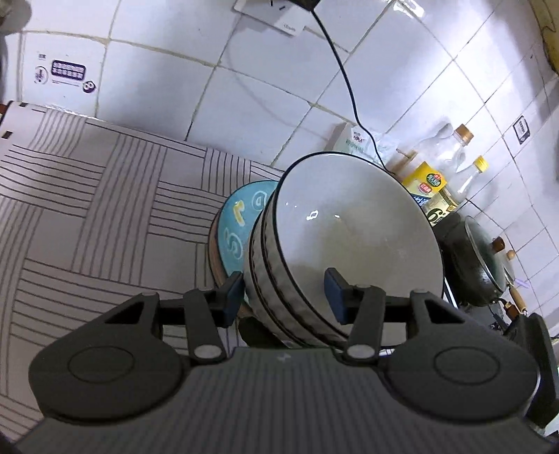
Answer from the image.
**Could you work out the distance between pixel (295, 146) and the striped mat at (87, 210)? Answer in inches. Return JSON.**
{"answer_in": 12.2}

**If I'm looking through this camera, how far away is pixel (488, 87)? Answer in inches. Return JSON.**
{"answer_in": 13.1}

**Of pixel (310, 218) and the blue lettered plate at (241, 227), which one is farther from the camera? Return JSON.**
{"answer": "blue lettered plate at (241, 227)"}

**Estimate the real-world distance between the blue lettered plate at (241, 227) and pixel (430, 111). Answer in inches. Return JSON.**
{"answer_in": 14.7}

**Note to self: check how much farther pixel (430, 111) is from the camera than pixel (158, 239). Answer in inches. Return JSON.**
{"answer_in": 5.2}

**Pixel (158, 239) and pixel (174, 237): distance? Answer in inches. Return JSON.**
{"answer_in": 0.7}

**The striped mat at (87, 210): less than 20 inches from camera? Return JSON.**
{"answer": true}

